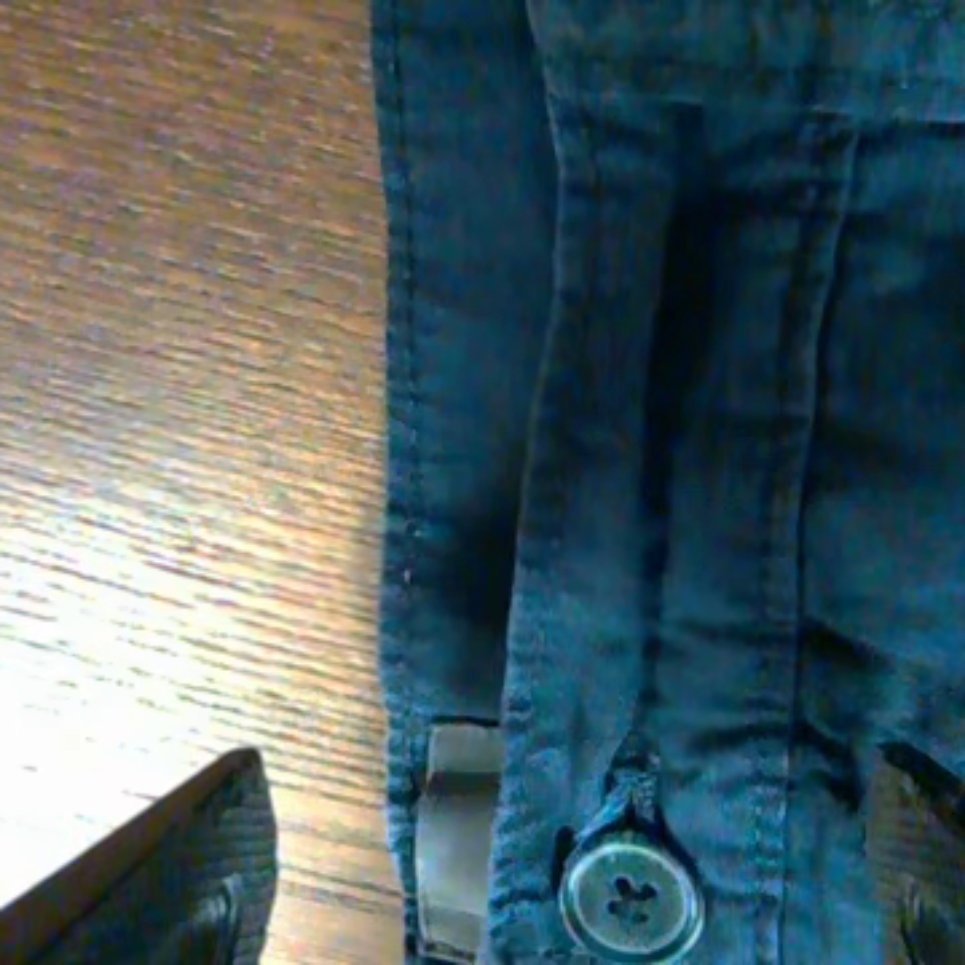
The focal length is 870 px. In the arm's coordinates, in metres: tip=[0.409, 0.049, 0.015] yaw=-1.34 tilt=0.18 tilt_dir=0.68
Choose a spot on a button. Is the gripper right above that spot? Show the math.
Button: at (628, 893)
Spot straight below the gripper: (578, 727)
Offset right in the picture ≈ 0.007 m
Offset up in the picture ≈ -0.023 m
Picture right, in the arm's axes = (cos(yaw), sin(yaw)) = (cos(-1.34), sin(-1.34)) = (0.229, -0.973)
Picture up, in the arm's axes = (-sin(yaw), cos(yaw)) = (0.973, 0.229)
Move = offset right × picture right + offset up × picture up = 0.007 × (0.229, -0.973) + (-0.023) × (0.973, 0.229) = (-0.021, -0.012) m
New position = tip + move = (0.409, 0.049) + (-0.021, -0.012) = (0.388, 0.037) m
Length of the move = √((-0.021)² + (-0.012)²) = 0.024 m
Lined up (within 0.02 m)? 0.024 ≥ 0.02, so no
